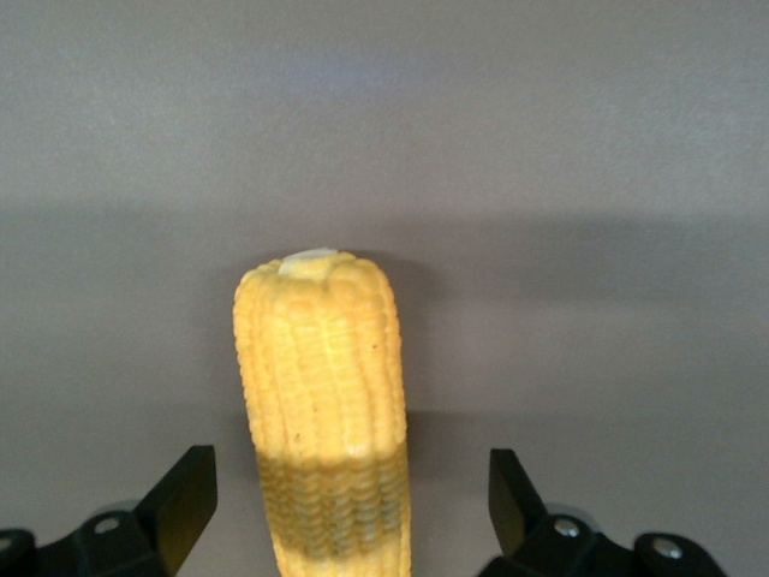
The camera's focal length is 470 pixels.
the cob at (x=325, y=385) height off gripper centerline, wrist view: 3.8 centimetres up
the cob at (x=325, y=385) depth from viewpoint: 12.5 centimetres
